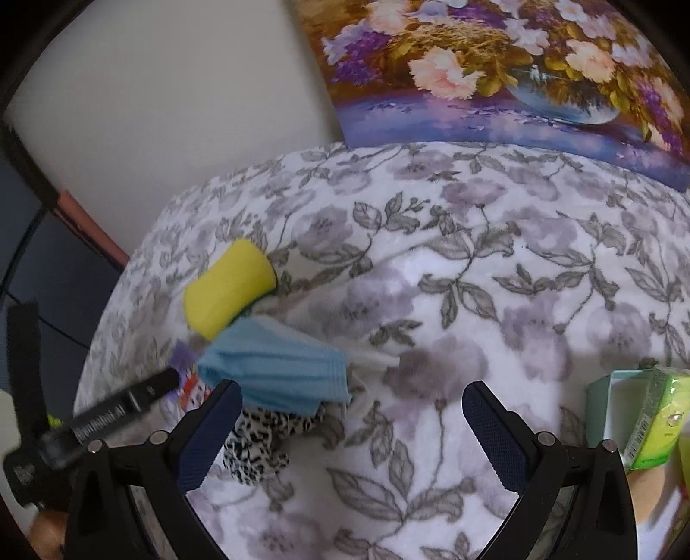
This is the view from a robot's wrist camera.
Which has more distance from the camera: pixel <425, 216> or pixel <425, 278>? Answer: Pixel <425, 216>.
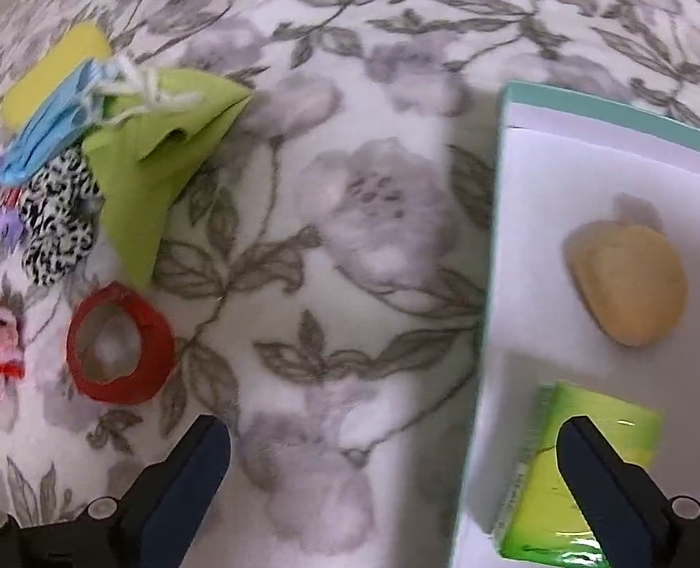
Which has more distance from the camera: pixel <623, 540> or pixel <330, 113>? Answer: Pixel <330, 113>.
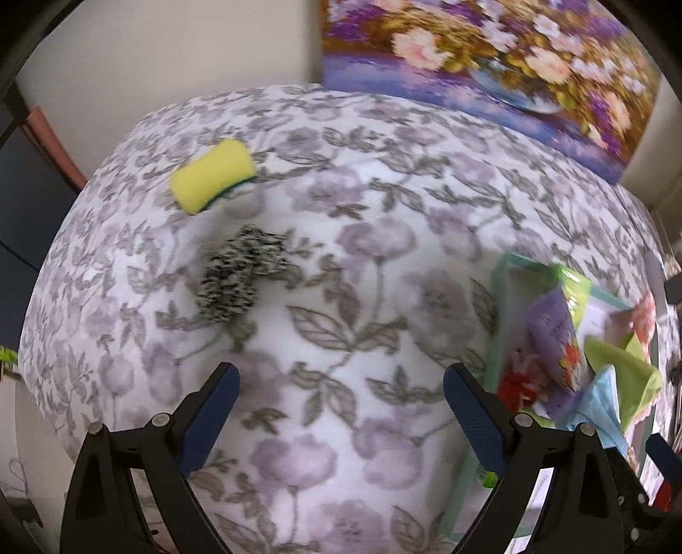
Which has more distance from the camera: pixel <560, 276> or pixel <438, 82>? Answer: Pixel <438, 82>.
